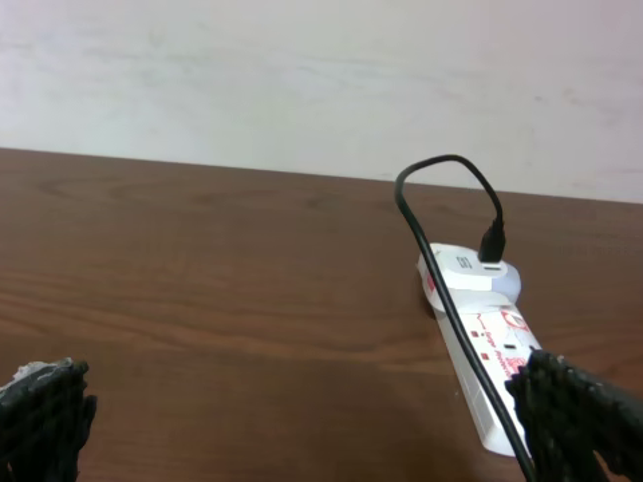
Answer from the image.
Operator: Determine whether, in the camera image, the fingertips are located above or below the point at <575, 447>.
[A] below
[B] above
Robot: [B] above
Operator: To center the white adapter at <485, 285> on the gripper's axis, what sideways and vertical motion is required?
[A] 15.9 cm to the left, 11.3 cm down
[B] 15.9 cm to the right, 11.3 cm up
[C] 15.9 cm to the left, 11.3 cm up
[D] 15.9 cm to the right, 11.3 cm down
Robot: [D] 15.9 cm to the right, 11.3 cm down
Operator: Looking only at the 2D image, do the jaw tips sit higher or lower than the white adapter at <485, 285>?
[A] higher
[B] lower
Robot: [B] lower
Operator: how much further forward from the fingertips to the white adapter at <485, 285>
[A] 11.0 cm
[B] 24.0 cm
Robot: [B] 24.0 cm
